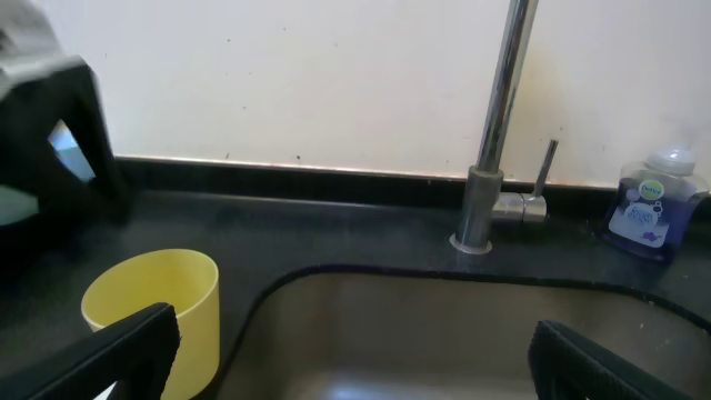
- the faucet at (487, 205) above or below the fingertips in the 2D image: above
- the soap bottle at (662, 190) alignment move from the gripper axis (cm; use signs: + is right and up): [32.9, -9.7]
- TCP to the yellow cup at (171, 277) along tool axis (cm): 13.5
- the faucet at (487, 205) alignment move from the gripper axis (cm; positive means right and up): [13.9, -11.2]
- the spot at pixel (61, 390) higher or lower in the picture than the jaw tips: lower
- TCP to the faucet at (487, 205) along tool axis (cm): 27.9
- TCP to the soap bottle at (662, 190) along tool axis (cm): 28.8
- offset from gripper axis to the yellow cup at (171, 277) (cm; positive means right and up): [-13.6, -9.6]
